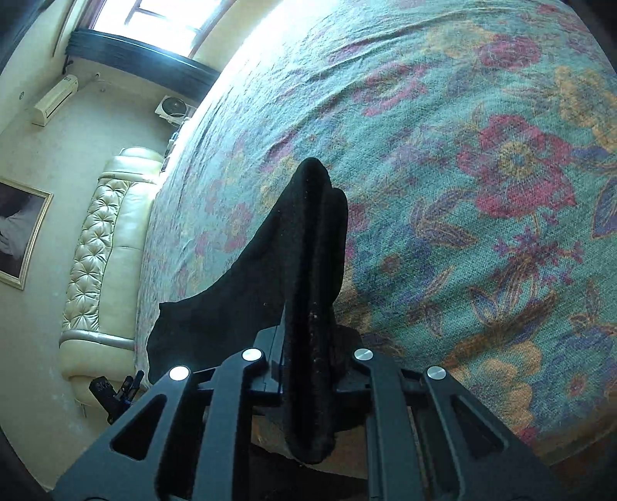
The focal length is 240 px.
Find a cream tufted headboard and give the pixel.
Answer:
[103,251]

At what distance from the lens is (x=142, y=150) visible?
165.4 cm

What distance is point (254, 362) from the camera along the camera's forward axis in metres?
0.074

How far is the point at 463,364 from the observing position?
0.092 meters

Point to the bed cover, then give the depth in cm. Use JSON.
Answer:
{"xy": [481, 173], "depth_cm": 10.4}

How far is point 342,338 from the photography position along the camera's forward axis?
91 millimetres

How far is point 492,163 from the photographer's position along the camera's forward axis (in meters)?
0.099

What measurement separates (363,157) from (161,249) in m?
0.874

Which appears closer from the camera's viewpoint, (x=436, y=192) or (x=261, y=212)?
(x=436, y=192)

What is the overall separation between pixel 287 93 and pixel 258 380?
36.3cm

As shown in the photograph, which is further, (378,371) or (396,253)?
(396,253)

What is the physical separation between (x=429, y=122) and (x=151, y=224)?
1610 mm

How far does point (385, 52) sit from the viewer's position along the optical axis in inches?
6.87

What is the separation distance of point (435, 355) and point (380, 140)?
152mm

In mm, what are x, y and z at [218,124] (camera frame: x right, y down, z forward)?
(-270, -368, 597)

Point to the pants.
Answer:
(312, 269)

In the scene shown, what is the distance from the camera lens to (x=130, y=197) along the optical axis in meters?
1.431

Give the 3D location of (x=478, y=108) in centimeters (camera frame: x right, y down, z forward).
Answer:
(11.2, -9.3, 10.6)

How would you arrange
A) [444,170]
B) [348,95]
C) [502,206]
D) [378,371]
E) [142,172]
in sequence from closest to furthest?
[378,371] < [502,206] < [444,170] < [348,95] < [142,172]

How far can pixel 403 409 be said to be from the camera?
0.164 ft
